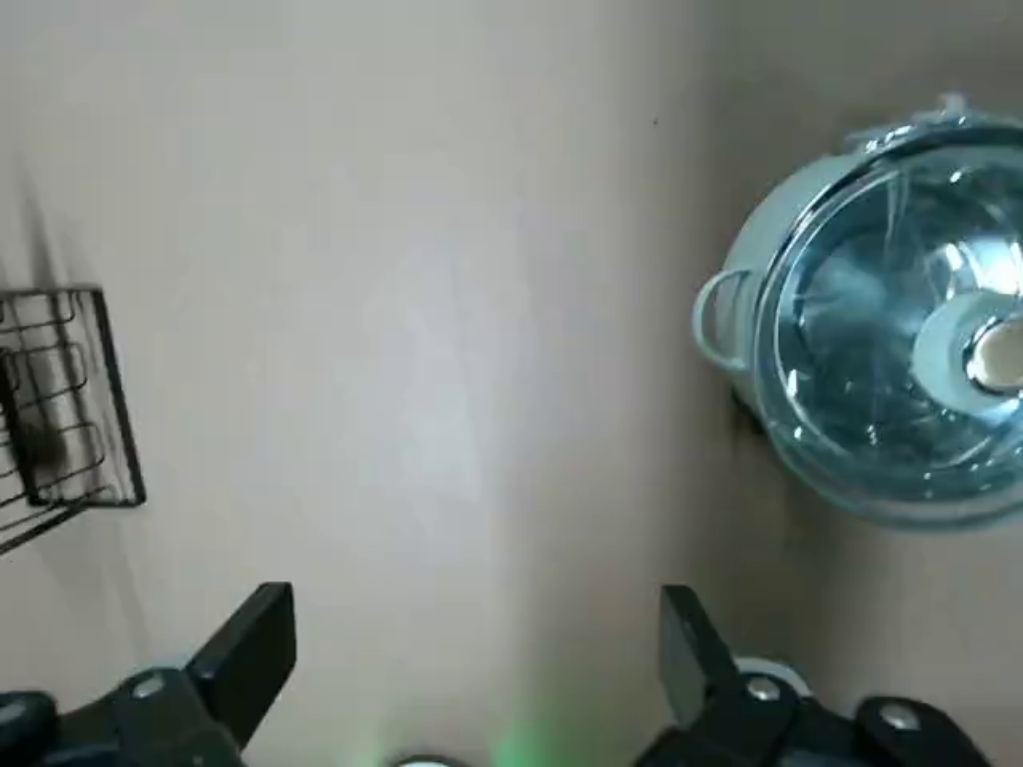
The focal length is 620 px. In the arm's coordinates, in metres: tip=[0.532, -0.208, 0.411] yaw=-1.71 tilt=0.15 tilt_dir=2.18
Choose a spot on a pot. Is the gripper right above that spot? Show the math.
Pot: at (889, 392)
Going straight down, the gripper lands at: (563, 345)
Error right in the picture ≈ 0.253 m
Error up in the picture ≈ -0.023 m
Picture right, in the arm's axes = (cos(yaw), sin(yaw)) = (cos(-1.71), sin(-1.71)) = (-0.139, -0.990)
Picture up, in the arm's axes = (-sin(yaw), cos(yaw)) = (0.990, -0.139)
Move = error right × picture right + error up × picture up = 0.253 × (-0.139, -0.990) + (-0.023) × (0.990, -0.139) = (-0.058, -0.247) m
Goal = tip + move = (0.532, -0.208) + (-0.058, -0.247) = (0.474, -0.455) m
Distance to move = √((-0.058)² + (-0.247)²) = 0.254 m
Lined up (within 0.02 m)? 0.254 ≥ 0.02, so no
